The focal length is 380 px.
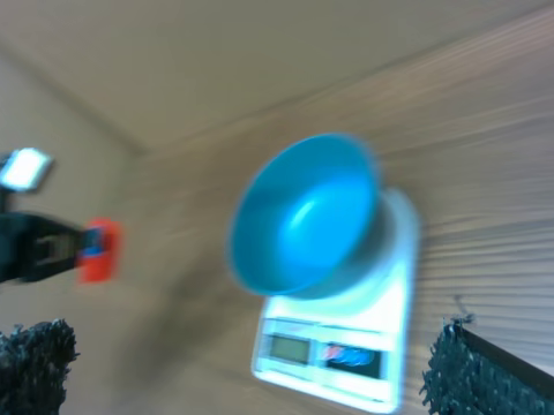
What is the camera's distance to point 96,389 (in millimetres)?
599

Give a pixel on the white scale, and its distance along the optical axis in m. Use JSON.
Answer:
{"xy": [343, 338], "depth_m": 0.347}

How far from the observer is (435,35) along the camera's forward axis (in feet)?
1.578

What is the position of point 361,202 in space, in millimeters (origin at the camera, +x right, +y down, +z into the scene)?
(85, -5, 383)

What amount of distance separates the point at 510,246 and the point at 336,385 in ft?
0.619

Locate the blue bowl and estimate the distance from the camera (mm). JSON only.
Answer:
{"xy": [306, 213], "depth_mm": 430}

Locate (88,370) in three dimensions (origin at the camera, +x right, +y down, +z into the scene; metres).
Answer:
(-0.334, 0.289, 0.642)

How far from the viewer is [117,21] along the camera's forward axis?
618mm

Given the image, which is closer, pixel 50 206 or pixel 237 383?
pixel 237 383

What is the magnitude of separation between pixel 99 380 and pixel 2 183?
0.411m

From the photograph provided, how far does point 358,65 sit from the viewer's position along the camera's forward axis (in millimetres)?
557

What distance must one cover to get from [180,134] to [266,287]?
2.043 feet

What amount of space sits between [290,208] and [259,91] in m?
0.319

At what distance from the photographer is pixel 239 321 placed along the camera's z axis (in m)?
0.469

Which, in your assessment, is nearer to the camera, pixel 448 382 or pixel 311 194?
pixel 448 382

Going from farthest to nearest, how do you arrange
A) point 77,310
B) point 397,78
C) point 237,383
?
point 77,310
point 397,78
point 237,383

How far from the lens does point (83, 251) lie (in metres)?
0.371

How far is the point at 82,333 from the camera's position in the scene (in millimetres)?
726

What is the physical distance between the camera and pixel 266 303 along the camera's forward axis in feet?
1.499
